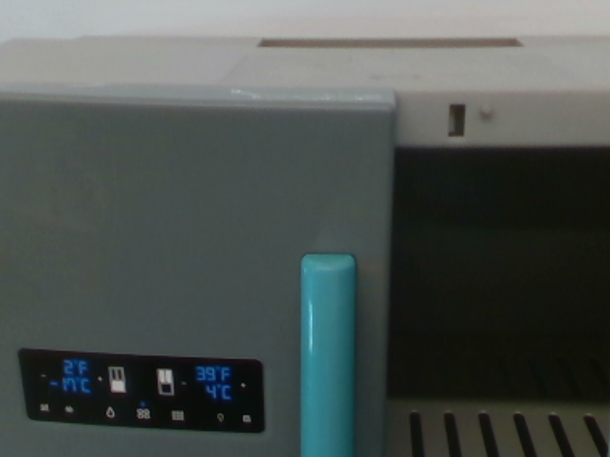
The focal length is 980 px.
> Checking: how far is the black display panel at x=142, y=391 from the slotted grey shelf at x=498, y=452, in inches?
6.8 inches
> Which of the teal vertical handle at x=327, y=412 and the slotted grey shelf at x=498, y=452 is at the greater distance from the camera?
the slotted grey shelf
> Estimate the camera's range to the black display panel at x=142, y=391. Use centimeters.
33.0 centimeters
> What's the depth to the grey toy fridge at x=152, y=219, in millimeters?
306 millimeters
